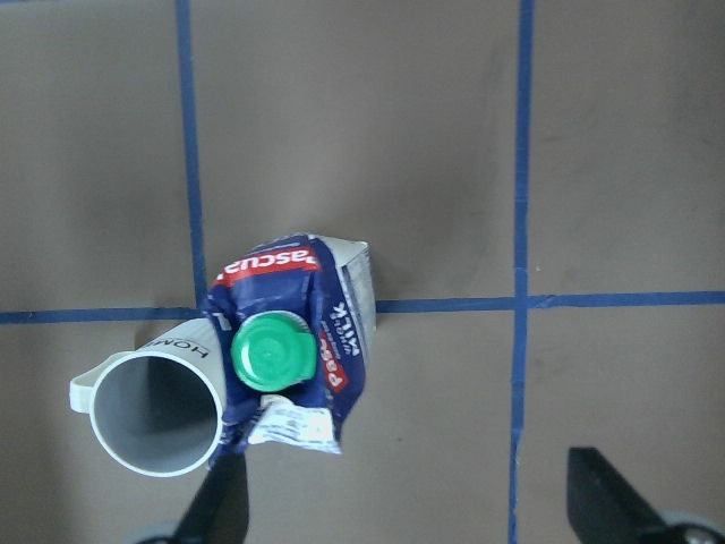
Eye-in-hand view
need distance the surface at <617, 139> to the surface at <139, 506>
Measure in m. 0.479 meters
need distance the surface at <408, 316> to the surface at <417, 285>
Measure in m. 0.026 meters
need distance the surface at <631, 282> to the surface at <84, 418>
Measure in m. 0.448 meters
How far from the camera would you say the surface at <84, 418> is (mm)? 430 millimeters
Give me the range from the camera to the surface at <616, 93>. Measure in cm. 37.1 centimeters
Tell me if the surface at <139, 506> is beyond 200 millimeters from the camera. yes
